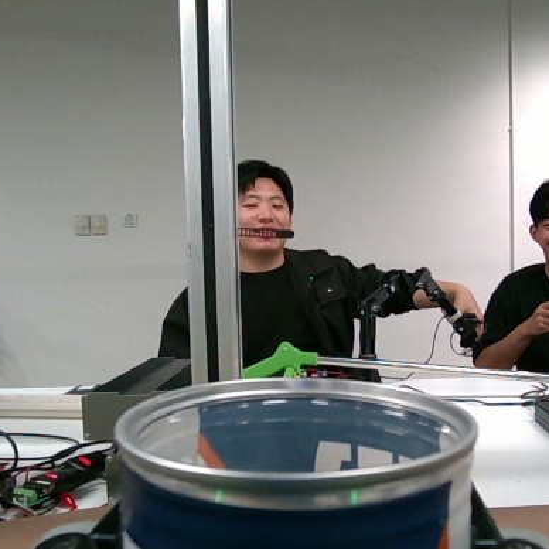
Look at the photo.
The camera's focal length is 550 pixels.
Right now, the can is 3 inches from the gripper tips.
